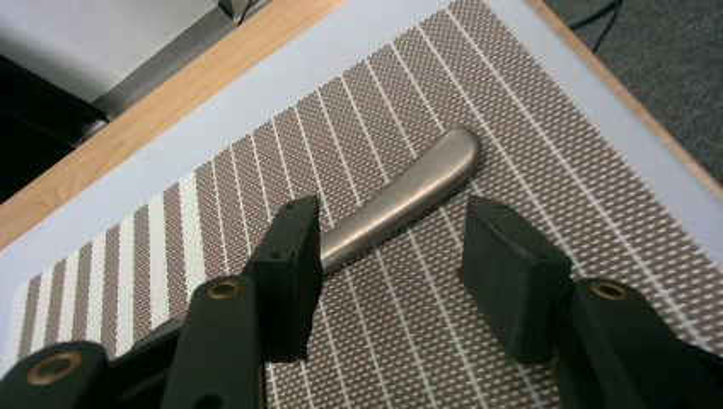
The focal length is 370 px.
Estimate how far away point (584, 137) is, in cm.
11.1
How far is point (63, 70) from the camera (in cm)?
149.8
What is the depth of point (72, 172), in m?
0.293
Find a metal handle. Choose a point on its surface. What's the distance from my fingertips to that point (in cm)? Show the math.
Where the fingertips would meet: at (389, 232), depth ≈ 11.2 cm
Metal handle: at (445, 166), depth ≈ 12.1 cm
Ahead = object depth - fingertip depth = 12.1 - 11.2 = 0.9 cm
Right of the fingertips ≈ 1.9 cm
Down from the fingertips ≈ -2.1 cm
Distance = sqrt(ahead^2 + right^2 + down^2) = sqrt(0.9^2 + 1.9^2 + (-2.1)^2) = 3.0 cm
